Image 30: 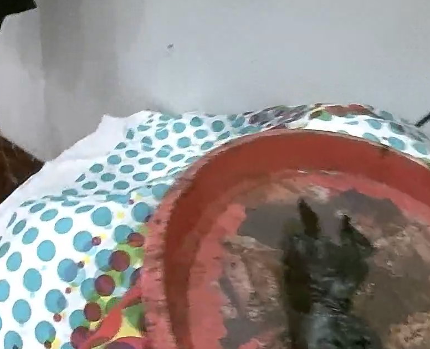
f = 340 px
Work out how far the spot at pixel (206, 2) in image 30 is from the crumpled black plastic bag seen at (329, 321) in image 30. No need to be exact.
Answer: About 0.55m.
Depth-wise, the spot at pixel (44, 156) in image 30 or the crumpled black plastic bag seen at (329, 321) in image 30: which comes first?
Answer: The crumpled black plastic bag seen at (329, 321) in image 30 is in front.
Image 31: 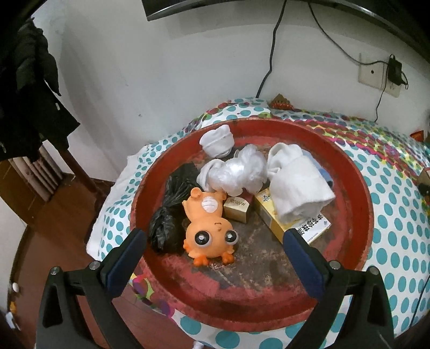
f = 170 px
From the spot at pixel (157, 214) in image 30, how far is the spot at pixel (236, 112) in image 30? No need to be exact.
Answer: I get 0.44m.
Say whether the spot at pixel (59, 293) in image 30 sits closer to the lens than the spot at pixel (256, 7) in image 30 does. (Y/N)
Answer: Y
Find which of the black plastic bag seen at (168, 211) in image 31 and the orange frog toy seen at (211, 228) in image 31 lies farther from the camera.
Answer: I'd go with the black plastic bag.
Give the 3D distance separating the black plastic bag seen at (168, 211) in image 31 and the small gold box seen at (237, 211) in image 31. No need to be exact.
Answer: 0.08m
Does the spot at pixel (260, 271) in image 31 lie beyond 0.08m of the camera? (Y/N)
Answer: Y
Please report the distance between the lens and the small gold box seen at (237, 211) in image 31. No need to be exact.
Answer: It's roughly 0.19m from the lens.
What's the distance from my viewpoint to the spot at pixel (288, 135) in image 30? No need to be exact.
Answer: 0.29m.
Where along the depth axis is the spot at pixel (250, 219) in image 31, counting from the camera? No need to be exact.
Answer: Close to 0.20m.
